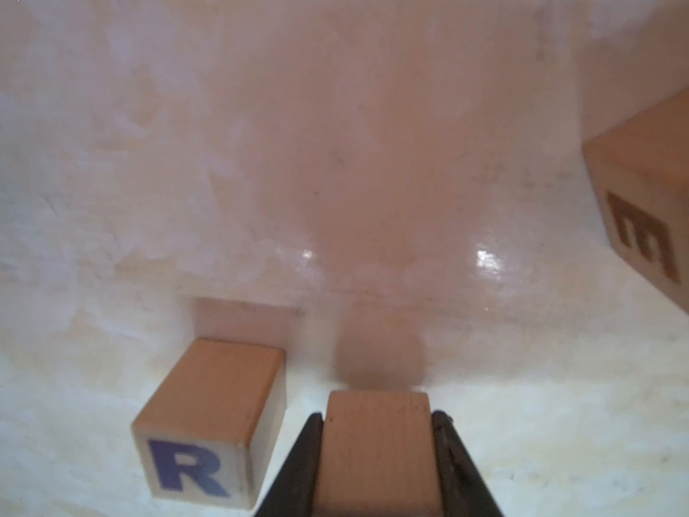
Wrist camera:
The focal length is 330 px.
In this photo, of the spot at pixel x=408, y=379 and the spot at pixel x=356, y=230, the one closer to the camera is the spot at pixel x=356, y=230.
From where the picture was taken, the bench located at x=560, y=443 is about one hundred eleven millimetres away.
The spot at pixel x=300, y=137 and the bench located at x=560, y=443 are one hundred twenty-eight millimetres apart.
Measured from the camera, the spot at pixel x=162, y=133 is eighty-two millimetres away.
